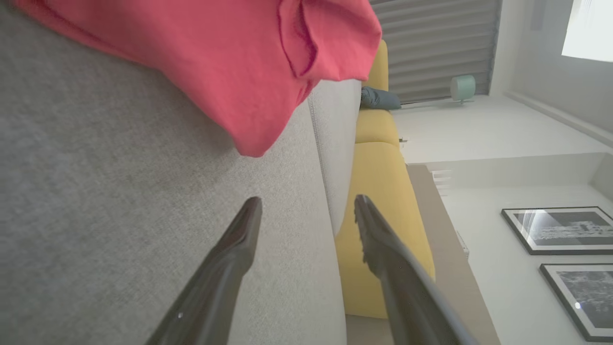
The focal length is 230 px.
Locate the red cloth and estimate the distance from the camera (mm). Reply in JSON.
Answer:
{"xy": [230, 63], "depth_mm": 100}

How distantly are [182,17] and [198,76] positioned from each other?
0.066ft

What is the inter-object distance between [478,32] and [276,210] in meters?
4.009

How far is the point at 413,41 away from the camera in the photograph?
312.1 centimetres

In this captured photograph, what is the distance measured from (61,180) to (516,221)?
2114 millimetres

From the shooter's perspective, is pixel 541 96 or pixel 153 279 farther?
pixel 541 96

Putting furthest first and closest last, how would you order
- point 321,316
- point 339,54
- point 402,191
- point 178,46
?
point 402,191 → point 321,316 → point 339,54 → point 178,46

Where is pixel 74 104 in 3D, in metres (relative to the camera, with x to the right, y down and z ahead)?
(-0.090, -0.031, 0.087)

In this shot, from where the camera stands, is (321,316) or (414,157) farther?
(414,157)

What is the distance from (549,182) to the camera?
1795 millimetres

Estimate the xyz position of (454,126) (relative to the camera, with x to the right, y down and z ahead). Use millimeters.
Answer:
(1576, -596, 2465)

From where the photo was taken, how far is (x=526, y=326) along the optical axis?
1.037 m

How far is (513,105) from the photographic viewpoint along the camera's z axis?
2.730m

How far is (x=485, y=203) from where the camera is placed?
1.780 meters

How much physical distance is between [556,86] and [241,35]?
3.616 m

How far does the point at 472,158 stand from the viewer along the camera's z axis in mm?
1858

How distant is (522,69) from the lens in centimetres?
286.5

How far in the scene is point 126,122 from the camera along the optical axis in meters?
0.105
